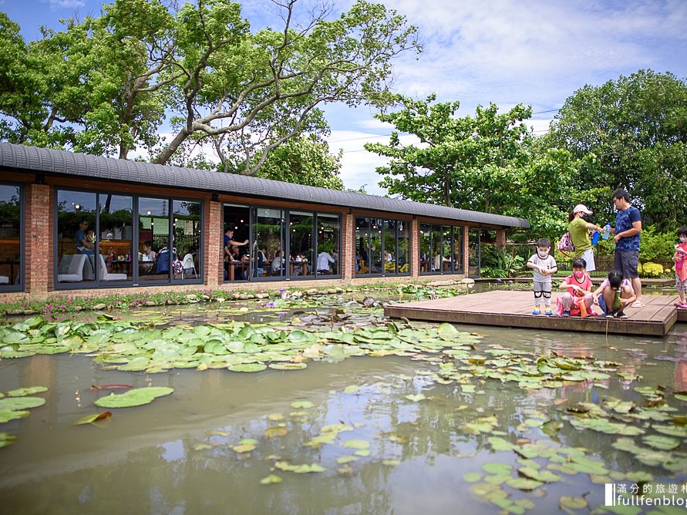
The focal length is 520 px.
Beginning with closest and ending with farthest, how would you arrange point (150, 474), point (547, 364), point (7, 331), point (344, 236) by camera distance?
point (150, 474), point (547, 364), point (7, 331), point (344, 236)

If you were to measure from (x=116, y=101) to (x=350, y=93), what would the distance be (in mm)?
10518

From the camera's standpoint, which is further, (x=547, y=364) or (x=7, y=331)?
(x=7, y=331)

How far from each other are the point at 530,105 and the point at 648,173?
9.31m

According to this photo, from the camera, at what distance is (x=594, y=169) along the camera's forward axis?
106 feet

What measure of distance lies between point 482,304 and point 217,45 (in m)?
14.9

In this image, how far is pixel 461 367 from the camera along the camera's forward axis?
4.87m

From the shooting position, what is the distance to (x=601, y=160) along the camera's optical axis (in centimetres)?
3347

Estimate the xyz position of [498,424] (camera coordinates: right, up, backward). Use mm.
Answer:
(969, -1044, -3282)

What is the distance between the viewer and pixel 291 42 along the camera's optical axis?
2093 centimetres

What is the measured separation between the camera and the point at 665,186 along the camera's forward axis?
30.0 m

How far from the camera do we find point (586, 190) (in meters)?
31.3

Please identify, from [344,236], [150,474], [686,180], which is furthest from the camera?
[686,180]

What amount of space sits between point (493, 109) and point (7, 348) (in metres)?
25.0

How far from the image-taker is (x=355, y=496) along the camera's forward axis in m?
2.38

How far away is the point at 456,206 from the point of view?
27426mm

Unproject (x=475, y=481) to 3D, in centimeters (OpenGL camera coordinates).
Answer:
(63, -107, -251)

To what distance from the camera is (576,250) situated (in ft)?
24.0

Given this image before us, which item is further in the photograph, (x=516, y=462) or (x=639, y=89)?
(x=639, y=89)

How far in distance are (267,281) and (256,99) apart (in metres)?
13.8

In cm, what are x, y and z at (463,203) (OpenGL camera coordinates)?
(621, 278, -2724)

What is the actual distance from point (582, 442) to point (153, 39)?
67.8ft

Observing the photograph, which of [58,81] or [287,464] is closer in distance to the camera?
[287,464]
